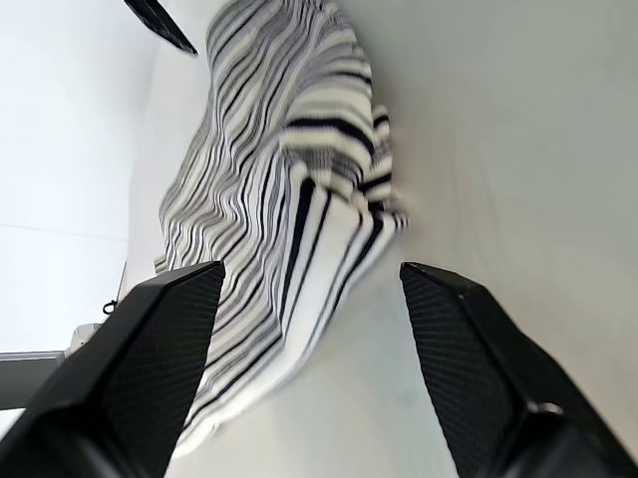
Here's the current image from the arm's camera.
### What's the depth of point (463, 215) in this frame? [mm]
105 millimeters or so.

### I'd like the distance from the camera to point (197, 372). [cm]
8.1 centimeters from the camera.

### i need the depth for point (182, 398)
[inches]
It's about 2.9 inches away.

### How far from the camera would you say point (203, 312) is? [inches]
3.4 inches from the camera.

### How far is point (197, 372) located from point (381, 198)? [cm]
That's roughly 8.5 centimeters.

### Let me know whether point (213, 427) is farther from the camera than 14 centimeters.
yes

